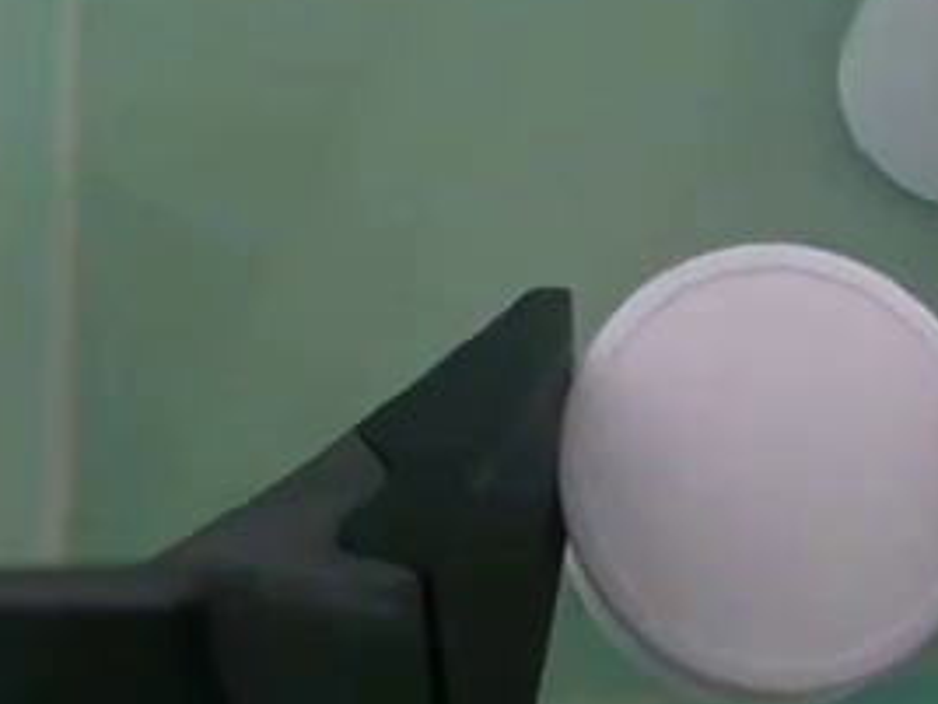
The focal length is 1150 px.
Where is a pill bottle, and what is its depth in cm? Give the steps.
Location: (778, 474)
Edges: (780, 243), (780, 698)
Apparent span = 698 - 243 = 455 px
Real span ≈ 3.6 cm
Depth = focal length · real span / apparent span = 1150 · 3.6 / 455 = 9.1 cm
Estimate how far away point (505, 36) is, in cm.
18.1
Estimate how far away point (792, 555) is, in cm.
9.0
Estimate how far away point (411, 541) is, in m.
0.065
